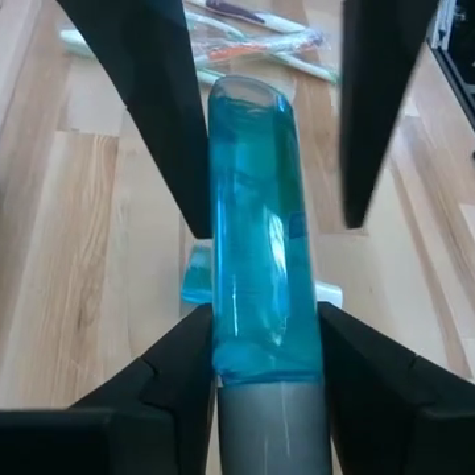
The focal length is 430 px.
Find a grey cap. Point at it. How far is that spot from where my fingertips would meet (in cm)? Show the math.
Where the fingertips would meet: pixel (268, 316), depth: about 11.0 cm
Grey cap: pixel (273, 424), depth: about 7.6 cm
Forward = object depth - fingertip depth = 7.6 - 11.0 = -3.4 cm
Right of the fingertips: about -0.2 cm
Down from the fingertips: about 1.4 cm
Total distance = sqrt(forward^2 + right^2 + down^2) = sqrt((-3.4)^2 + (-0.2)^2 + 1.4^2) = 3.7 cm
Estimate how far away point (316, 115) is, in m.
0.363
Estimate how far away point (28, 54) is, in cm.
33.3
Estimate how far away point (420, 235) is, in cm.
31.2
